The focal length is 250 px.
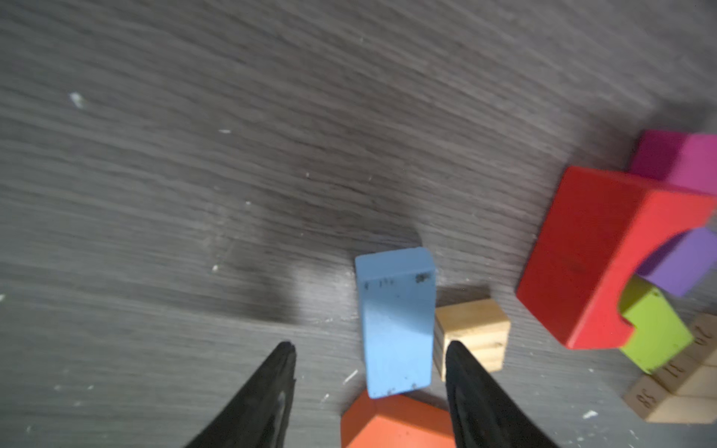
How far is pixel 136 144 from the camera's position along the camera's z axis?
7.4 cm

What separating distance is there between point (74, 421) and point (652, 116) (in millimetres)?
266

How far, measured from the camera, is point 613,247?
8.3 centimetres

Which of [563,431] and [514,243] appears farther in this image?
[563,431]

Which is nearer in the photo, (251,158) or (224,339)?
(251,158)

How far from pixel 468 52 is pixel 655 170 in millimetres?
86

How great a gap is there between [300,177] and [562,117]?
3.83 inches

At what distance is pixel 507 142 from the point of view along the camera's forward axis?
0.303ft

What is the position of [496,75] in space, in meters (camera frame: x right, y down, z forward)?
(0.043, -0.043, 0.083)

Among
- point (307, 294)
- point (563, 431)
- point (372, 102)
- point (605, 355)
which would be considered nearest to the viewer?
point (372, 102)

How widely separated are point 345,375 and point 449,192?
0.318 ft

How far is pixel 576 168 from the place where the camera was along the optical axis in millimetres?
97

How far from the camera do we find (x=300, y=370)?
0.117 m

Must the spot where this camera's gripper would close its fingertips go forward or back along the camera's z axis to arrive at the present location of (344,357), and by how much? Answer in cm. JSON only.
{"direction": "forward", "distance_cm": 2.5}

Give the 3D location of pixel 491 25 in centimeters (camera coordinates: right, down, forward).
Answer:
(3.8, -5.4, 7.7)

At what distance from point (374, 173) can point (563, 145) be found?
7.4 cm

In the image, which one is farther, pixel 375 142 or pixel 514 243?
pixel 514 243

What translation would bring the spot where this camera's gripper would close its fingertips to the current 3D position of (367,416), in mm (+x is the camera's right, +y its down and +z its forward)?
(1, 39, 25)

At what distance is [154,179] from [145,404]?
0.099m

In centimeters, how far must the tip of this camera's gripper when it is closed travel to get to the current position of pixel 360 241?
4.1

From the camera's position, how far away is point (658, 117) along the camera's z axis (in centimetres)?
9.9

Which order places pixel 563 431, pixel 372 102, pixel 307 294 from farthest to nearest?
pixel 563 431 → pixel 307 294 → pixel 372 102

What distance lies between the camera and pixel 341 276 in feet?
0.334

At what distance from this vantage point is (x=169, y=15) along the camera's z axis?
6.5 cm

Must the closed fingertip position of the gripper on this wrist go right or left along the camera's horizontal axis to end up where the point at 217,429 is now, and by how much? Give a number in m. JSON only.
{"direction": "left", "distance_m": 0.033}

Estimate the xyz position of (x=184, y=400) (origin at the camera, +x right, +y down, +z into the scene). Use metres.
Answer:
(-0.083, 0.079, 0.113)

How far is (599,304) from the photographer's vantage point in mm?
89
